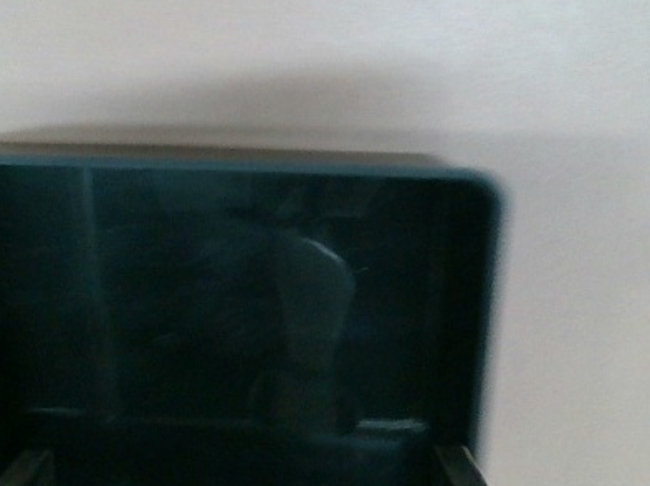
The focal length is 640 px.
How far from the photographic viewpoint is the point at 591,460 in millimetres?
369

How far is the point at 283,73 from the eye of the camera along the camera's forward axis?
0.324 m

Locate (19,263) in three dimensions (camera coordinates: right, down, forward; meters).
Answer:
(-0.173, 0.012, 0.351)

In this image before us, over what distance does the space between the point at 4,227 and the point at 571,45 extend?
311 mm

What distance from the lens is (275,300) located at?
0.348 m

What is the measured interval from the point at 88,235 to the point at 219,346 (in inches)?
3.74

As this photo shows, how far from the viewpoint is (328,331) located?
13.83 inches

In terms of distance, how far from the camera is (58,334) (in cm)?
36.2

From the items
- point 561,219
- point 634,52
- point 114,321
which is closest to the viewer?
point 634,52

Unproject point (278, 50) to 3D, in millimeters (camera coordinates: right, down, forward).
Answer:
(-24, -98, 321)

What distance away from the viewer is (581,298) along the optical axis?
1.131 feet

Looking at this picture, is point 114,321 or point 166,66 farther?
point 114,321

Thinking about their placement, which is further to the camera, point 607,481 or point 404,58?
point 607,481

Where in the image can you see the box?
(126, 162)

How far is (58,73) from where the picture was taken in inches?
13.09

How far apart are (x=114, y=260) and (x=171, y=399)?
0.289 ft

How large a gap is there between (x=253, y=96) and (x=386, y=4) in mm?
80

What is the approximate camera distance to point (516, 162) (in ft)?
1.077
